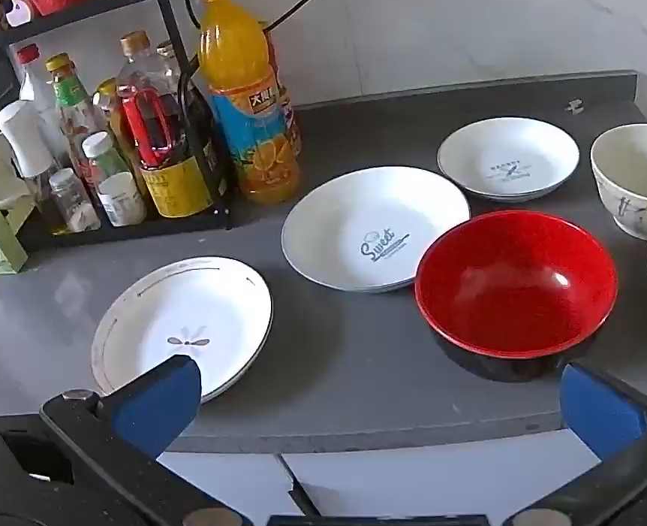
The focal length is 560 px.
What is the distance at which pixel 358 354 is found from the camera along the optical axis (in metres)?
0.51

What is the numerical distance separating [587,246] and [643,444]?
409 millimetres

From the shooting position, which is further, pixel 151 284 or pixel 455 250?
pixel 151 284

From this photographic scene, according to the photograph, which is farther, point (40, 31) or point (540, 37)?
point (540, 37)

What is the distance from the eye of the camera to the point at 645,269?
491 mm

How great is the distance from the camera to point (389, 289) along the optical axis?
543mm

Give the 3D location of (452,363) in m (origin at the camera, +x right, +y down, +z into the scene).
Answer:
(0.112, 0.089, 0.471)

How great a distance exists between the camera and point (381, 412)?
17.81 inches

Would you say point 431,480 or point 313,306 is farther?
point 313,306

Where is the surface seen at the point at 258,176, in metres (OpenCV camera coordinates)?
(-0.082, -0.108, 0.686)

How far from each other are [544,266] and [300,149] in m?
0.43

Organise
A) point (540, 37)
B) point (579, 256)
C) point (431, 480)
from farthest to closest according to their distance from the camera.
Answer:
point (540, 37) → point (431, 480) → point (579, 256)

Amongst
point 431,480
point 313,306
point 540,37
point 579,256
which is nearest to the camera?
point 579,256

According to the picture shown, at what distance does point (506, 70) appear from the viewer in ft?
2.41

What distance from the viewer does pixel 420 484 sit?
50.8cm

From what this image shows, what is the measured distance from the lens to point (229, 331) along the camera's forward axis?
563 millimetres

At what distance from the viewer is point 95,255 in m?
0.73

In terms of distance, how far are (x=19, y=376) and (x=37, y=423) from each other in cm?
60.0

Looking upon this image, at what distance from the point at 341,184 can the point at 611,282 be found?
0.36m

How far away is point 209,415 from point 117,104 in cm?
42.3

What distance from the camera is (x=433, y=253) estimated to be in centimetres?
47.3

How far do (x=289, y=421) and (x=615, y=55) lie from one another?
67.6cm

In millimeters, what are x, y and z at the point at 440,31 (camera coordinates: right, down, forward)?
(159, -322, 712)
